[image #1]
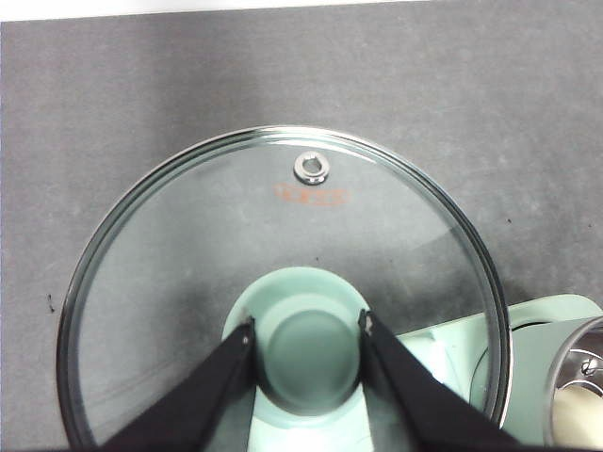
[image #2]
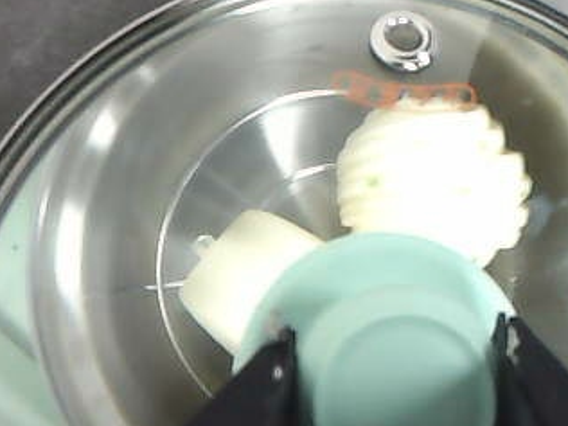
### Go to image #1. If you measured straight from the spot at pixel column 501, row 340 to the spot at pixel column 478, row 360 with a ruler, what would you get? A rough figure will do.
21 cm

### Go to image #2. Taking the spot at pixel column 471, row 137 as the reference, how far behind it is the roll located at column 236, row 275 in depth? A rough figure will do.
3 cm

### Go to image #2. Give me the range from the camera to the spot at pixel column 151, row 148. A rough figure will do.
17 cm

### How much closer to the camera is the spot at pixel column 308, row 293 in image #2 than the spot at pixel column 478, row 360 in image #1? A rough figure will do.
22 cm

